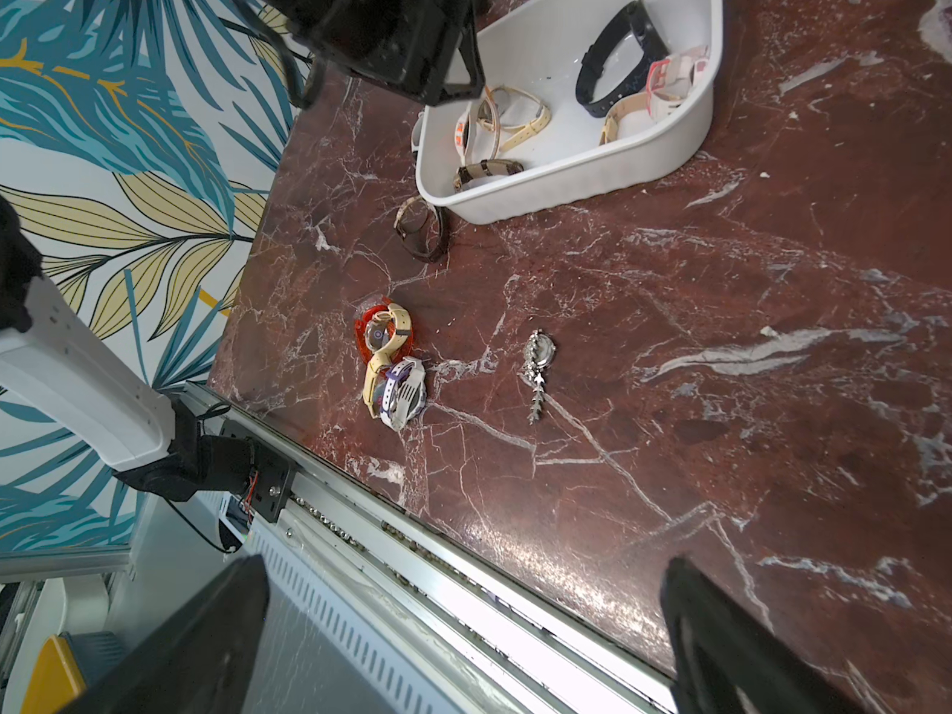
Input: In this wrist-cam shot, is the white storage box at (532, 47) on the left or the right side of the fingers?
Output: Confirmed: right.
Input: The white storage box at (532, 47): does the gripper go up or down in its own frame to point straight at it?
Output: Move up.
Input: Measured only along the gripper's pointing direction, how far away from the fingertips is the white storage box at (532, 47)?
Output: The white storage box at (532, 47): 15.7 in.
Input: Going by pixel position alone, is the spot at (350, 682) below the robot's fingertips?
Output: Yes.
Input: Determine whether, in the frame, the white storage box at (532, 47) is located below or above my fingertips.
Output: In the frame, the white storage box at (532, 47) is above the fingertips.
